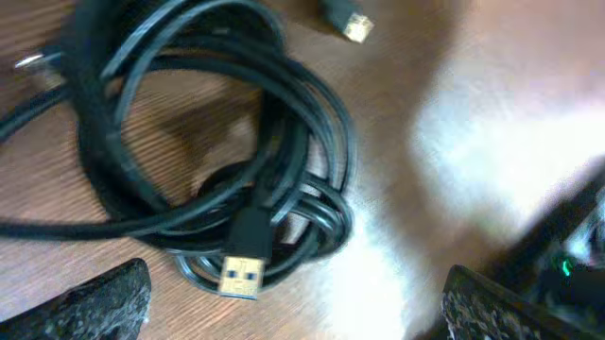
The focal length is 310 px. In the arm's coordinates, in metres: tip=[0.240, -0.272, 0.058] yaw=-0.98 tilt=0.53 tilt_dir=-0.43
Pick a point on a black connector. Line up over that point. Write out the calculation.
Black connector: pixel (249, 246)
Where the gripper would land: (238, 210)
Error right in the image ≈ -0.012 m, after correcting for the viewing angle (in raw pixels, the point is right of the landing spot)
Error up in the image ≈ 0.008 m, after correcting for the viewing angle (in raw pixels, the point is below the landing spot)
Image right, in the arm's axes = (cos(yaw), sin(yaw)) = (cos(-0.98), sin(-0.98)) = (0.557, -0.830)
Image up, in the arm's axes = (-sin(yaw), cos(yaw)) = (0.830, 0.557)
Move = error right × image right + error up × image up = -0.012 × (0.557, -0.830) + 0.008 × (0.830, 0.557) = (0.000, 0.014) m
Target = tip + move = (0.240, -0.272) + (0.000, 0.014) = (0.240, -0.258) m
Length of the move = √(0.000² + 0.014²) = 0.014 m
Lined up to begin with (within 0.02 m)? 0.014 < 0.02, so yes
